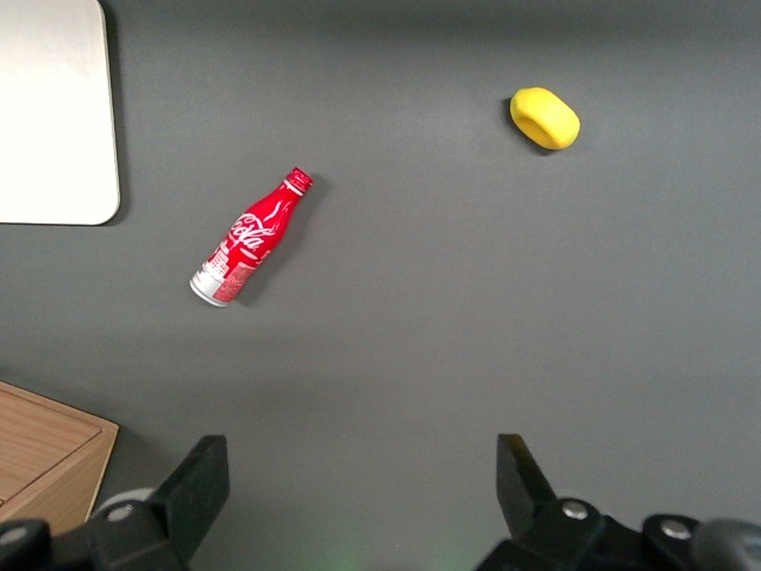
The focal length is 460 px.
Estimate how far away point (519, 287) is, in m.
0.581
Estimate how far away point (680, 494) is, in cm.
63.4
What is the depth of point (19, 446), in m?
0.500
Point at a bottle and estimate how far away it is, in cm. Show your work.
Position in the image: (255, 234)
Edge pixels: (202, 299), (305, 172)
Size in pixels = √((305 - 202)² + (299 - 172)²) = 164 px
Physical size ≈ 18.9 cm
Depth = focal length × physical size / size in pixels = 460 × 18.9 / 164 = 53.0 cm
